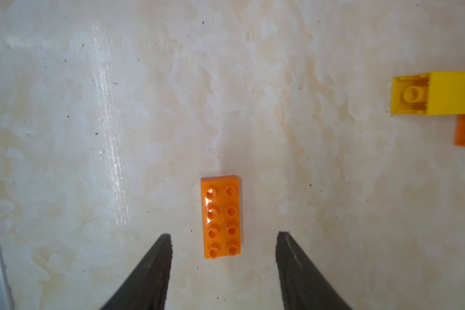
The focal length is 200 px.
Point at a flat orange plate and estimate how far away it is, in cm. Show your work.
Position in the image: (221, 216)
Endpoints: (220, 177), (223, 256)
Span in pixels = √((223 − 220)² + (256 − 177)²) = 79 px
Actual span ≈ 6.5 cm
Distance = focal length × actual span / span in pixels = 200 × 6.5 / 79 = 16.5 cm
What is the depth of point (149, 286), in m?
0.073
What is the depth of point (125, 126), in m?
0.156
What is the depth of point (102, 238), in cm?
16.5
